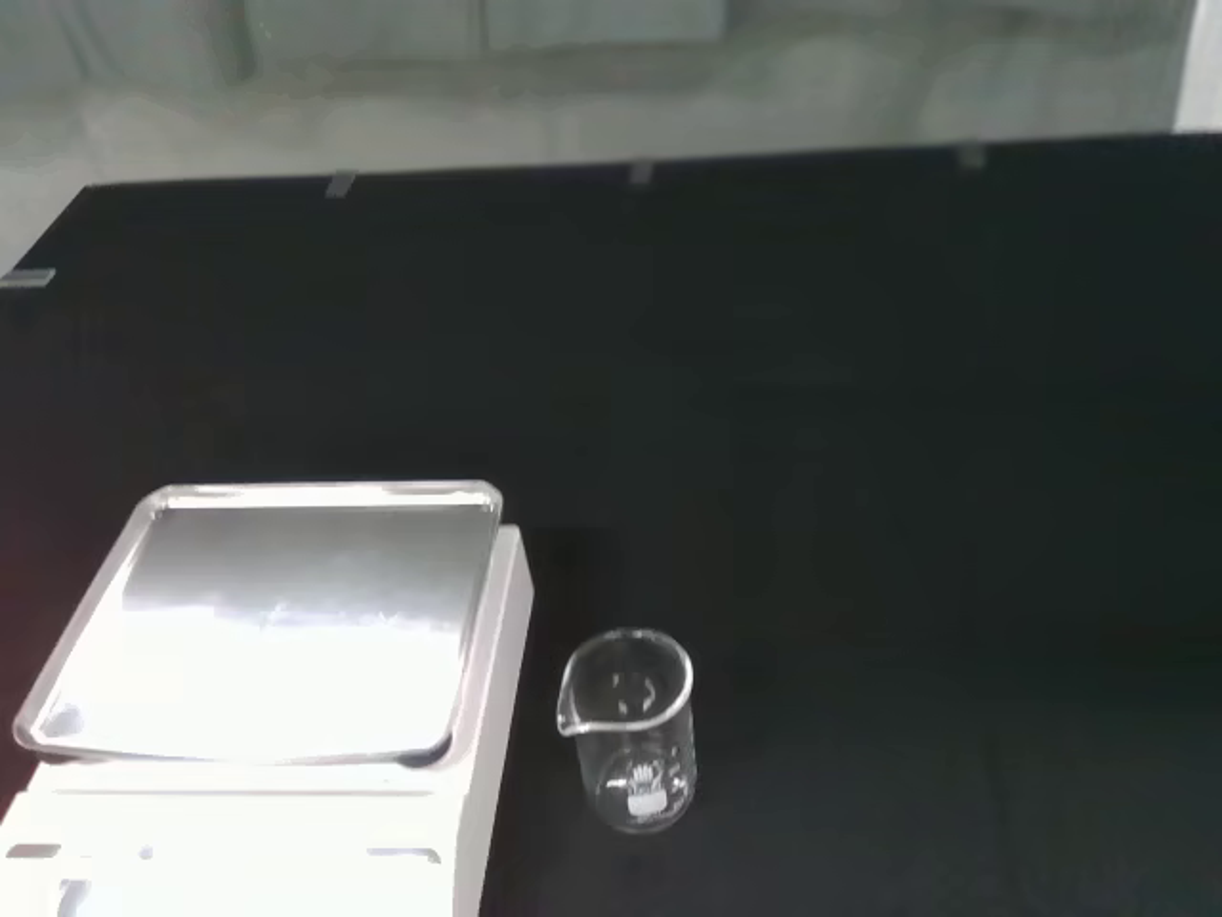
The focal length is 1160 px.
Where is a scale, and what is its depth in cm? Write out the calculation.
Pixel: (264, 715)
Endpoints: (27, 699), (512, 699)
Span in pixels = 512 - 27 = 485 px
Real span ≈ 20.3 cm
Depth = focal length × real span / span in pixels = 1160 × 20.3 / 485 = 48.6 cm
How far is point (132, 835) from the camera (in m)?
0.461
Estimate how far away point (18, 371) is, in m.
0.822
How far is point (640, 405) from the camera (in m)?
0.733
